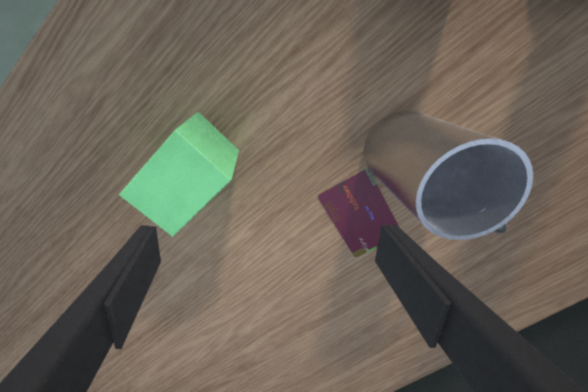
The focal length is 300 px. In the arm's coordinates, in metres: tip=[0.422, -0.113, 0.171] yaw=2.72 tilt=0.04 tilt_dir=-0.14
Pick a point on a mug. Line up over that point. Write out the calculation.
Mug: pixel (458, 183)
Spot straight below the gripper: (264, 133)
Error right in the picture ≈ 0.148 m
Error up in the picture ≈ -0.025 m
Picture right, in the arm's axes = (cos(yaw), sin(yaw)) = (cos(2.72), sin(2.72)) = (-0.912, 0.409)
Picture up, in the arm's axes = (-sin(yaw), cos(yaw)) = (-0.409, -0.912)
Move = error right × picture right + error up × picture up = 0.148 × (-0.912, 0.409) + (-0.025) × (-0.409, -0.912) = (-0.125, 0.083) m
New position = tip + move = (0.422, -0.113) + (-0.125, 0.083) = (0.297, -0.030) m
Length of the move = √((-0.125)² + 0.083²) = 0.150 m
Lined up before the move (within 0.02 m)? 0.150 ≥ 0.02, so no
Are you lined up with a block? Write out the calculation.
Block: pixel (183, 175)
Spot straight below the gripper: (264, 133)
Error right in the picture ≈ -0.057 m
Error up in the picture ≈ -0.012 m
Picture right, in the arm's axes = (cos(yaw), sin(yaw)) = (cos(2.72), sin(2.72)) = (-0.912, 0.409)
Picture up, in the arm's axes = (-sin(yaw), cos(yaw)) = (-0.409, -0.912)
Move = error right × picture right + error up × picture up = -0.057 × (-0.912, 0.409) + (-0.012) × (-0.409, -0.912) = (0.057, -0.012) m
New position = tip + move = (0.422, -0.113) + (0.057, -0.012) = (0.479, -0.125) m
Length of the move = √(0.057² + (-0.012)²) = 0.058 m
Lined up (within 0.02 m)? 0.058 ≥ 0.02, so no
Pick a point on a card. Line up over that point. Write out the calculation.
Card: pixel (358, 211)
Spot straight below the gripper: (264, 133)
Error right in the picture ≈ 0.094 m
Error up in the picture ≈ -0.077 m
Picture right, in the arm's axes = (cos(yaw), sin(yaw)) = (cos(2.72), sin(2.72)) = (-0.912, 0.409)
Picture up, in the arm's axes = (-sin(yaw), cos(yaw)) = (-0.409, -0.912)
Move = error right × picture right + error up × picture up = 0.094 × (-0.912, 0.409) + (-0.077) × (-0.409, -0.912) = (-0.054, 0.109) m
New position = tip + move = (0.422, -0.113) + (-0.054, 0.109) = (0.368, -0.004) m
Length of the move = √((-0.054)² + 0.109²) = 0.122 m
Lined up before the move (within 0.02 m)? 0.122 ≥ 0.02, so no
